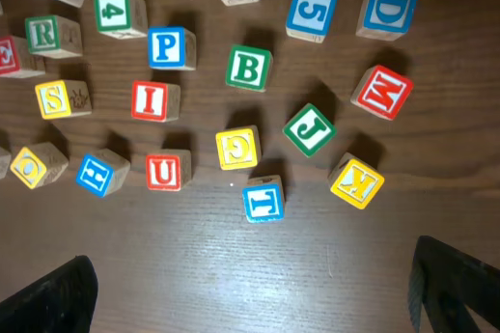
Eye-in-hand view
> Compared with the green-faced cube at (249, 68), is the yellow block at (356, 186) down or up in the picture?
Down.
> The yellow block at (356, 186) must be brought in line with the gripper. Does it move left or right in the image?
Left.
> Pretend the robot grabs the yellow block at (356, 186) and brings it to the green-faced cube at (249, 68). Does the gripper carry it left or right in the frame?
Left.
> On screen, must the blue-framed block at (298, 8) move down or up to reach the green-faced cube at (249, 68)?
Down.
